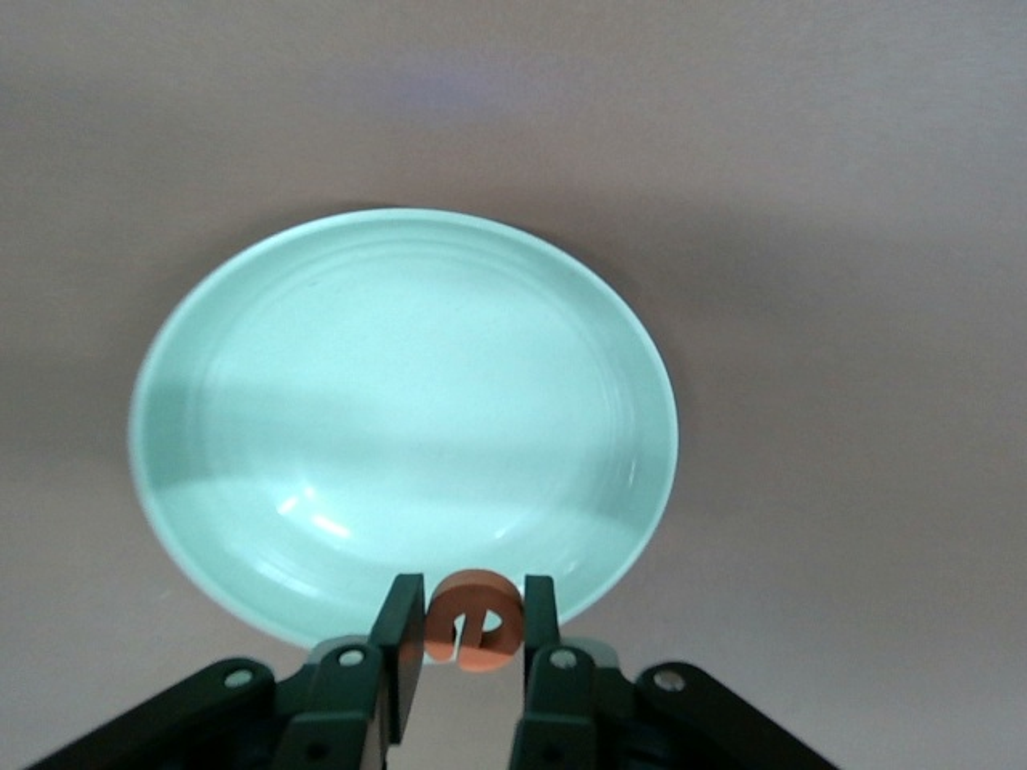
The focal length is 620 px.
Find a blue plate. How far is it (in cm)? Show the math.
Pixel: (393, 392)
Opposite edges: (131, 449), (671, 395)
Size in the image = sqrt((671 - 131)^2 + (449 - 395)^2) = 543 px
Actual size ≈ 19.3 cm
Depth = focal length * actual size / size in the image = 620 * 19.3 / 543 = 22.0 cm
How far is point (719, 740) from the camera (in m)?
0.094
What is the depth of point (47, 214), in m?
0.204
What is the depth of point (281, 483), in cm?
25.1
